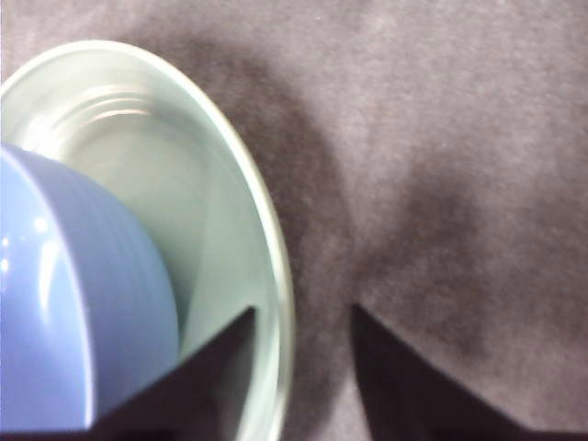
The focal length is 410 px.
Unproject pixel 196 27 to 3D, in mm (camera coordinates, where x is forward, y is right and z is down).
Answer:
(164, -41, -76)

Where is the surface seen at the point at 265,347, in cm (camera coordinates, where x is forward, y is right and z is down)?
(13.4, -1.1, 4.2)

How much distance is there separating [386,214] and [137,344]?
0.081 meters

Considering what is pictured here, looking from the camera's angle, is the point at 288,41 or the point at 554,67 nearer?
the point at 554,67

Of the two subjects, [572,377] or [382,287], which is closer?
[572,377]

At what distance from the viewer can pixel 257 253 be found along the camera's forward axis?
0.473 ft

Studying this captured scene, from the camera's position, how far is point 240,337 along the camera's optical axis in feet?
0.328

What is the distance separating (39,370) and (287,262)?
0.127 metres

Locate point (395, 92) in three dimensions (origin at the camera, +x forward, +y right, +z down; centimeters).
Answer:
(12.7, 2.9, -3.9)

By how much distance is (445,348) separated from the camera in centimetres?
11.9

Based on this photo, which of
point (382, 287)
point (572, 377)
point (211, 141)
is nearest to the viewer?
point (572, 377)

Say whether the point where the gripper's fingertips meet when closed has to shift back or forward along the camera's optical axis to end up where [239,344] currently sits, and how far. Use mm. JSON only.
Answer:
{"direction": "back", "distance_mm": 25}

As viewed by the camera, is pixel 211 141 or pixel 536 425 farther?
pixel 211 141

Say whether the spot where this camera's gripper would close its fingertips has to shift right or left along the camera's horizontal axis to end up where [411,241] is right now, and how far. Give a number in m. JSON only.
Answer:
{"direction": "right", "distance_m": 0.032}

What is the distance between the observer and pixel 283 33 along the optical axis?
146mm

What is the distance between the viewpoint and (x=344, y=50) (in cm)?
13.5

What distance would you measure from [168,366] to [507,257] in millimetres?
104

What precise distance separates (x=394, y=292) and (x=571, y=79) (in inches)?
2.90

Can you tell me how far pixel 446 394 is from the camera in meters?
0.076

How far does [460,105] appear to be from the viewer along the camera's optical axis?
11.8 centimetres

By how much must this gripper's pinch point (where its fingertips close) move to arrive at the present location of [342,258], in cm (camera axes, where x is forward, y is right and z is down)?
(1.1, 1.2, -1.7)

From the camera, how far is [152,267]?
5.18 inches

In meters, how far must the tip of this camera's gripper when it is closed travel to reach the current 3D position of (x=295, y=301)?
0.019

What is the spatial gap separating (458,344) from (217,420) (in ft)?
0.229

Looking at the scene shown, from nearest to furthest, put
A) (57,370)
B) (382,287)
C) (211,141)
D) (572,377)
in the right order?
(572,377)
(382,287)
(211,141)
(57,370)

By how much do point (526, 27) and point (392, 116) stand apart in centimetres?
4.1

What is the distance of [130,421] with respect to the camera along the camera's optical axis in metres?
0.069
